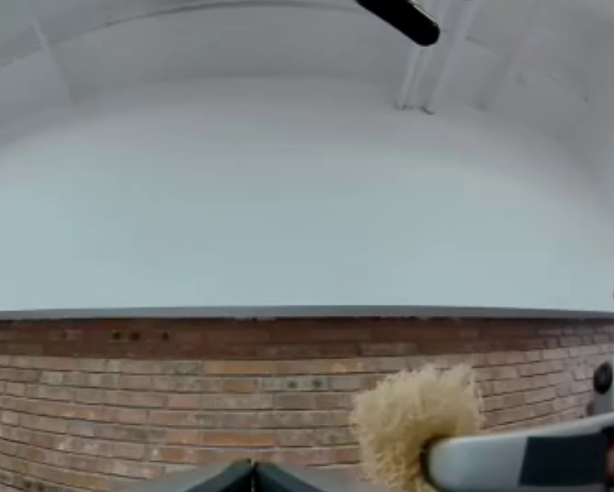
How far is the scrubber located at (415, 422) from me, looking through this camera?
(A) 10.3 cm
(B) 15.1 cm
A

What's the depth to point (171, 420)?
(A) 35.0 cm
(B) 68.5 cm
B

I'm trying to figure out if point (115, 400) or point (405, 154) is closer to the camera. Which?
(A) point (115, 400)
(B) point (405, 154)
A

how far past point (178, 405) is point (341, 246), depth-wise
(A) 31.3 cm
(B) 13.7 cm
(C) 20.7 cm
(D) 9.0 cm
A

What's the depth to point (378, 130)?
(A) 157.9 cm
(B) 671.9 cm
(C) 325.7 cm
A

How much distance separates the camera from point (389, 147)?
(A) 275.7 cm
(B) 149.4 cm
B

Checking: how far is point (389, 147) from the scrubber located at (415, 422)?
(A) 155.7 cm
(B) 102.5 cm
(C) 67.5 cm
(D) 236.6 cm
A

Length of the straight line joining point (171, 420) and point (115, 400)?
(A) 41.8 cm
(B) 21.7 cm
B

